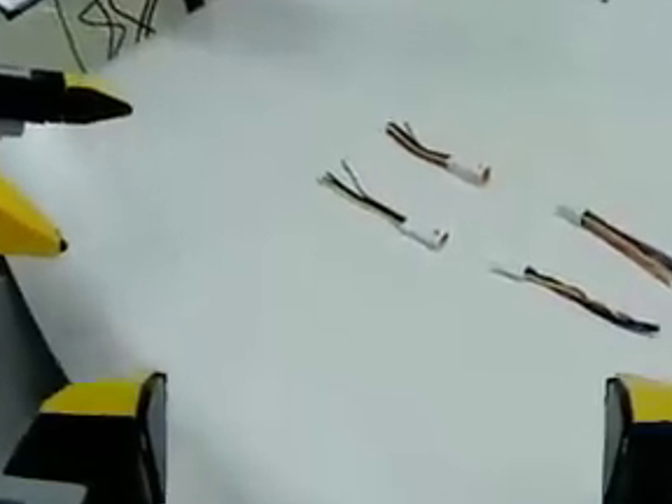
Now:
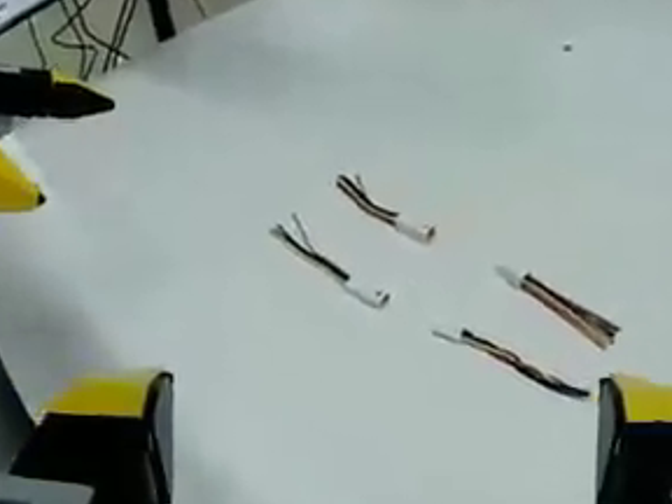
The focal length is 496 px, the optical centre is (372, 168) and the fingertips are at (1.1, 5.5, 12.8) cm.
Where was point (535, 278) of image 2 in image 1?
[595, 215]
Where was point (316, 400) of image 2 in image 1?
[374, 344]
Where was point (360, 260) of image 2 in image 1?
[415, 202]
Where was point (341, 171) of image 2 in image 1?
[390, 119]
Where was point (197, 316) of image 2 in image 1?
[244, 267]
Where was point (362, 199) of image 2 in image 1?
[413, 144]
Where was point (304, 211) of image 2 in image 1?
[354, 157]
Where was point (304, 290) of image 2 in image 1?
[356, 234]
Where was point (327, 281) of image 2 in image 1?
[382, 223]
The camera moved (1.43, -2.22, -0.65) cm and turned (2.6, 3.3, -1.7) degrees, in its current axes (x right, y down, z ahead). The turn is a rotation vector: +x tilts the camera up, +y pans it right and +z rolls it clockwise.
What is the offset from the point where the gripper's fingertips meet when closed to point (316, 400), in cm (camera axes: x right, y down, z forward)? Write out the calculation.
In image 1: (374, 344)
Lens distortion: too large to triangulate
Estimated depth ≈ 23.3 cm
Right of the camera ≈ -2.9 cm
Down from the camera ≈ 11.8 cm
From the fingertips = (right, down, depth) − fingertips = (-2.9, 11.8, 23.3) − (1.1, 5.5, 12.8) = (-4.0, 6.3, 10.5) cm
If I closed now, would that point be between the fingertips? no
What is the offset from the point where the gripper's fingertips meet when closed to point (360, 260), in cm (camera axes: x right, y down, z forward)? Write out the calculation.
In image 1: (415, 202)
Lens distortion: small
Corrected for the turn = (415, 202) rotated by (-2.6, -3.3, 1.7) degrees = (385, 225)
Disparity in y = 225 − 260 = -35 px
Pixels from centre = 225 − 168 = 57 px
Depth = (focal length × move down − pixels from centre × move ahead) ÷ disparity = (496 × (-2.22) − 57 × (-0.65)) ÷ (-35) = (-1101.12 − (-37.05)) ÷ (-35) = -1064.07 ÷ (-35) = 30.4 cm
Right of the camera = (x − centre x) × depth ÷ focal length = (360 − 372) × 30.4 ÷ 496 = -0.7 cm
Down from the camera = (y − centre y) × depth ÷ focal length = (260 − 168) × 30.4 ÷ 496 = 5.6 cm
From the fingertips = (right, down, depth) − fingertips = (-0.7, 5.6, 30.4) − (1.1, 5.5, 12.8) = (-1.8, 0.1, 17.6) cm
If I closed now, would that point be between the fingertips? no
